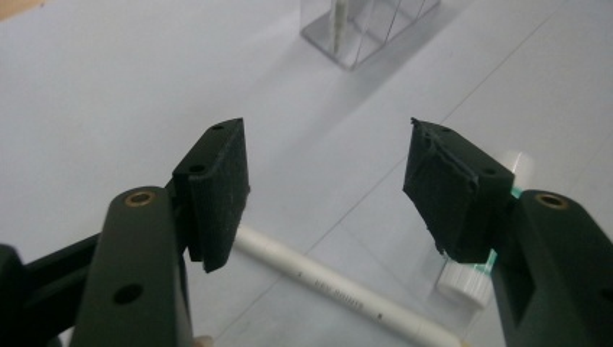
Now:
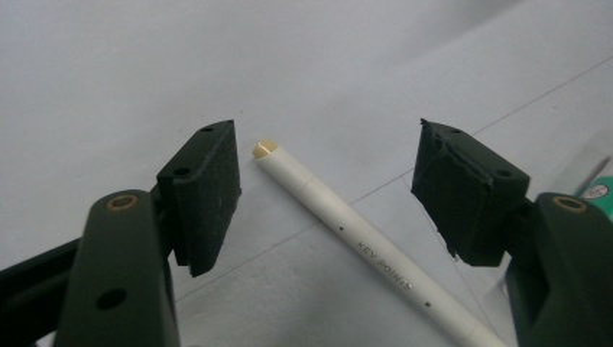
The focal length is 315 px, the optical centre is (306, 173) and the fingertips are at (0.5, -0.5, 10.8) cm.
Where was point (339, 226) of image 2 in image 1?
[297, 273]
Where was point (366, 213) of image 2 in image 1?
[319, 257]
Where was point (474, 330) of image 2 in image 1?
[421, 327]
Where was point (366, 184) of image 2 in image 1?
[314, 235]
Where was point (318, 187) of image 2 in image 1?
[275, 247]
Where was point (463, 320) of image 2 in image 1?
[411, 321]
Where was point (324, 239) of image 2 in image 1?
[290, 287]
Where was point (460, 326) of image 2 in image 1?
[409, 326]
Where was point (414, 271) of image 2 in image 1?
[364, 292]
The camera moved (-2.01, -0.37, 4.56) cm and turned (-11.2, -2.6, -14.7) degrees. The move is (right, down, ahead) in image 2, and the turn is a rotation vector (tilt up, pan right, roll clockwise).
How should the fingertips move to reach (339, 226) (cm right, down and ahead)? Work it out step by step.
Same point in image 1: (297, 273)
Lens distortion: small
With the camera's turn undone = (297, 273) rotated by (11.2, 2.6, 14.7) degrees = (295, 205)
Disparity in x = 295 − 339 = -44 px
Pixels from centre = 295 − 306 = -11 px
Depth = (focal length × move right − pixels from centre × move ahead) / disparity = (315 × (-2.01) − (-11) × 4.56) / (-44) = (-633.15 − (-50.16)) / (-44) = -582.99 / (-44) = 13.2 cm
Right of the camera = (x − centre x) × depth / focal length = (339 − 306) × 13.2 / 315 = 1.4 cm
Down from the camera = (y − centre y) × depth / focal length = (226 − 173) × 13.2 / 315 = 2.2 cm
Offset = (right, down, depth) − fingertips = (1.4, 2.2, 13.2) − (0.5, -0.5, 10.8) = (0.9, 2.7, 2.4) cm
Would closing now pinch that exact spot? no
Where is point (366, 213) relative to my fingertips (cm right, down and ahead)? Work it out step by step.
Same point in image 1: (319, 257)
Lens distortion: small
With the camera's turn undone = (319, 257) rotated by (11.2, 2.6, 14.7) degrees = (319, 197)
Disparity in x = 319 − 366 = -47 px
Pixels from centre = 319 − 306 = 13 px
Depth = (focal length × move right − pixels from centre × move ahead) / disparity = (315 × (-2.01) − 13 × 4.56) / (-47) = (-633.15 − 59.28) / (-47) = -692.43 / (-47) = 14.7 cm
Right of the camera = (x − centre x) × depth / focal length = (366 − 306) × 14.7 / 315 = 2.8 cm
Down from the camera = (y − centre y) × depth / focal length = (213 − 173) × 14.7 / 315 = 1.9 cm
Offset = (right, down, depth) − fingertips = (2.8, 1.9, 14.7) − (0.5, -0.5, 10.8) = (2.3, 2.4, 3.9) cm
Would closing now pinch that exact spot? no
